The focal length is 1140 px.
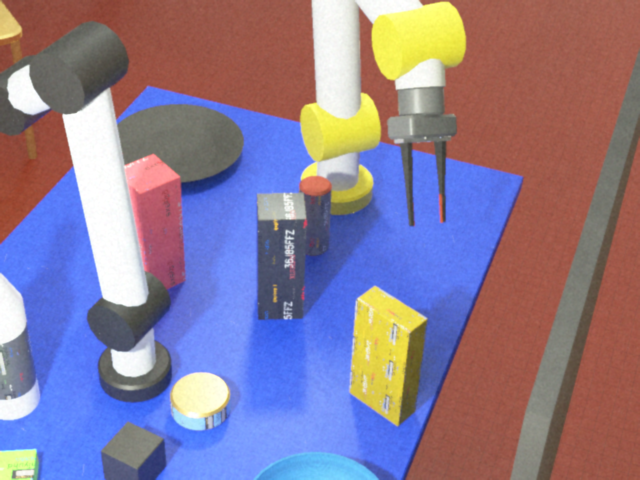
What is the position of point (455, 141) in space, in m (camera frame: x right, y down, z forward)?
(0.455, -0.331, 3.819)

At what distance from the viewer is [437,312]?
179.9 cm

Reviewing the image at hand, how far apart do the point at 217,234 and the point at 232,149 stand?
0.226 meters

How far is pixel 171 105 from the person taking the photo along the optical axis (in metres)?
2.181

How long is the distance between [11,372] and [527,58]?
121.25 inches

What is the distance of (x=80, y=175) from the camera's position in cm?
141.8

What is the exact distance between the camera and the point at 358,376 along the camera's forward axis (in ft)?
5.331

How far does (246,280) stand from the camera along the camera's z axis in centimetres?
184.2

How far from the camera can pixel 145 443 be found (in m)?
1.500

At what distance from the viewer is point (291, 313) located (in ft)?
5.799

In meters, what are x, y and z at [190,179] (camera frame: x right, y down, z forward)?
(-0.229, -0.107, 2.007)

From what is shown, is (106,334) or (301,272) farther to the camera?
(301,272)

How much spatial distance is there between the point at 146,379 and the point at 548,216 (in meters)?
2.147

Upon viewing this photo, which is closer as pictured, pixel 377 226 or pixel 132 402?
pixel 132 402

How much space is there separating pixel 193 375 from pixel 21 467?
271 millimetres

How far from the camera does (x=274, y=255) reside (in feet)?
5.539

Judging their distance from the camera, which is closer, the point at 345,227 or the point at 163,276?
the point at 163,276

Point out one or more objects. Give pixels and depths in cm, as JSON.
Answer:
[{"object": "plate", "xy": [182, 139], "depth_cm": 213.1}]
